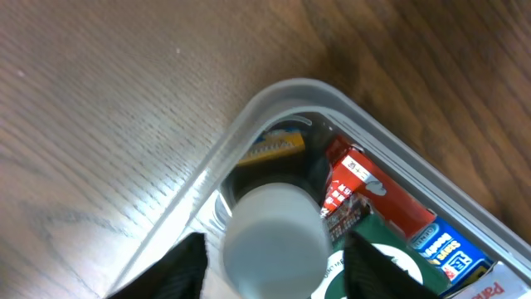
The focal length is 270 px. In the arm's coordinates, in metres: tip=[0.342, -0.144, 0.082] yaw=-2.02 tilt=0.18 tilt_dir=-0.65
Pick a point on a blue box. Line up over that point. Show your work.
Blue box: at (440, 243)
Where the gripper would land: (264, 245)
Offset right in the image ≈ 0.107 m
Offset up in the image ≈ -0.040 m
Image right, in the arm's axes = (cos(yaw), sin(yaw)) = (cos(-2.02), sin(-2.02)) = (-0.434, -0.901)
Image up, in the arm's axes = (-sin(yaw), cos(yaw)) = (0.901, -0.434)
Move = offset right * image right + offset up * image up = 0.107 * (-0.434, -0.901) + (-0.040) * (0.901, -0.434) = (-0.082, -0.079) m
Goal = tip + move = (0.342, -0.144) + (-0.082, -0.079) = (0.260, -0.223) m
Length of the move = sqrt((-0.082)^2 + (-0.079)^2) = 0.114 m
Lined up to begin with (within 0.02 m)? 0.114 >= 0.02, so no
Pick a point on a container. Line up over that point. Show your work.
Container: at (304, 98)
Where the gripper would land: (264, 245)
Offset right in the image ≈ 0.027 m
Offset up in the image ≈ 0.042 m
Image right, in the arm's axes = (cos(yaw), sin(yaw)) = (cos(-2.02), sin(-2.02)) = (-0.434, -0.901)
Image up, in the arm's axes = (-sin(yaw), cos(yaw)) = (0.901, -0.434)
Move = offset right * image right + offset up * image up = 0.027 * (-0.434, -0.901) + 0.042 * (0.901, -0.434) = (0.026, -0.043) m
Goal = tip + move = (0.342, -0.144) + (0.026, -0.043) = (0.368, -0.187) m
Length of the move = sqrt(0.026^2 + (-0.043)^2) = 0.050 m
Lined up to begin with (within 0.02 m)? 0.050 >= 0.02, so no
